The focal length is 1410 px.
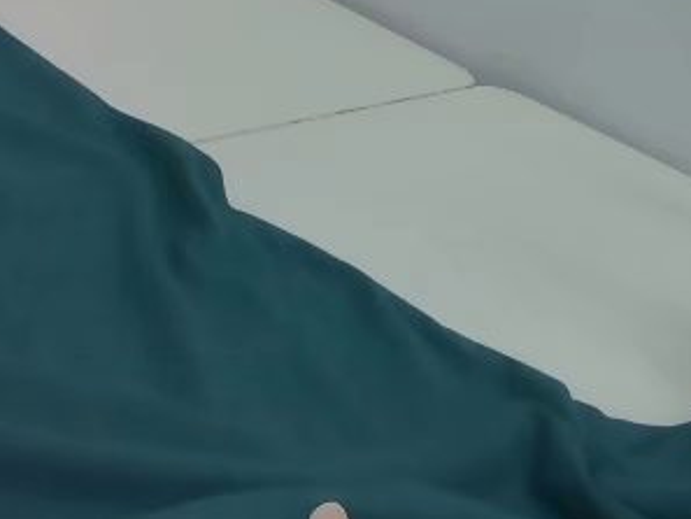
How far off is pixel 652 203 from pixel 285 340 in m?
0.344

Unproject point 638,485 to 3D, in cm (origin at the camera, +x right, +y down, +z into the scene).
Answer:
(9.5, 7.3, 46.5)

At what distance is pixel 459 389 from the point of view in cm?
50.8

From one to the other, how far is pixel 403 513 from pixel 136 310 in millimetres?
137

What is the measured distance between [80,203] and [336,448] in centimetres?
17.1

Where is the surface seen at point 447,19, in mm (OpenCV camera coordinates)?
(68, -160, 933)

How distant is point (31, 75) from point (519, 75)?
0.358 meters

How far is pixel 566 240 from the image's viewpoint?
698mm

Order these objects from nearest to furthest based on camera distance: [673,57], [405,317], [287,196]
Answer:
1. [405,317]
2. [287,196]
3. [673,57]

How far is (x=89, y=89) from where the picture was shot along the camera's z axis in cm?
66.7

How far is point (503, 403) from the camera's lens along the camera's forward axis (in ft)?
1.655

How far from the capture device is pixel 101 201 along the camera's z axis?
57.3 centimetres

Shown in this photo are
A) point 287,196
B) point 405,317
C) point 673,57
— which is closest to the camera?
point 405,317

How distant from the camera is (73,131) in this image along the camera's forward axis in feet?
2.058

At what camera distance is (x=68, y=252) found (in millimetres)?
528

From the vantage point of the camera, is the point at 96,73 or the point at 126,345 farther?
the point at 96,73

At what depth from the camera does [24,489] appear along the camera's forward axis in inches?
15.62

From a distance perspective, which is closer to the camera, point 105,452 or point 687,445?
point 105,452

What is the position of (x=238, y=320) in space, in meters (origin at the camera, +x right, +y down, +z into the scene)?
(-0.039, 0.022, 0.516)

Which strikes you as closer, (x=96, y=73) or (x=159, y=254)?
(x=159, y=254)

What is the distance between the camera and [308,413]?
0.471m

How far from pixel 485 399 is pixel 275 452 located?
9.6cm

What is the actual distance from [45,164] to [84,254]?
7.6 centimetres
